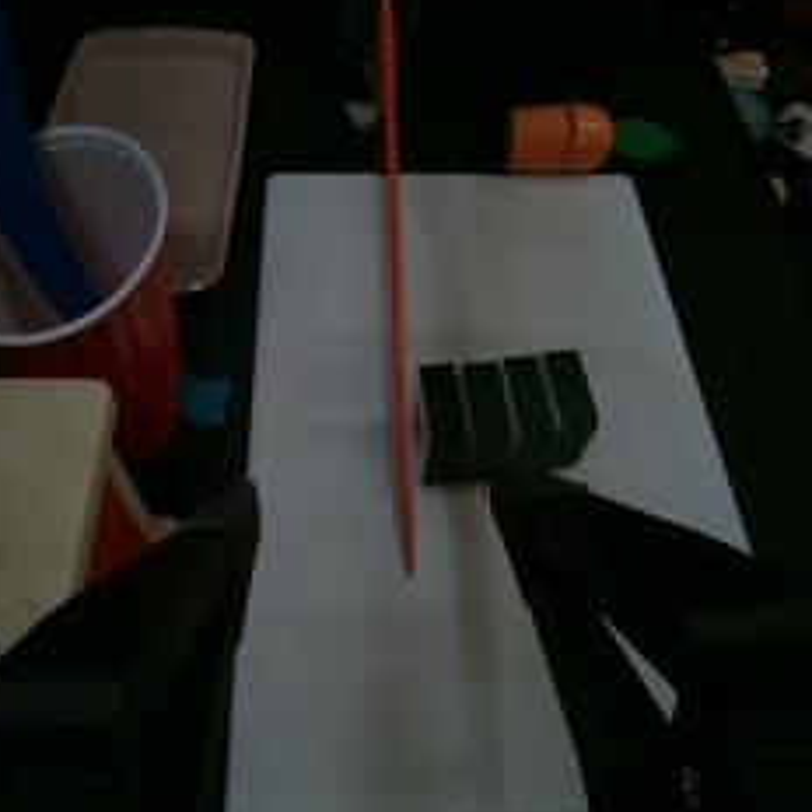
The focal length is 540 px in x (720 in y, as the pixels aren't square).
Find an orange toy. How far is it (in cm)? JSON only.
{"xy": [551, 134], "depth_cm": 39.8}
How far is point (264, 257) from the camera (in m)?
0.375
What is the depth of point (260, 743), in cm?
25.4
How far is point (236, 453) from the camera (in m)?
0.313
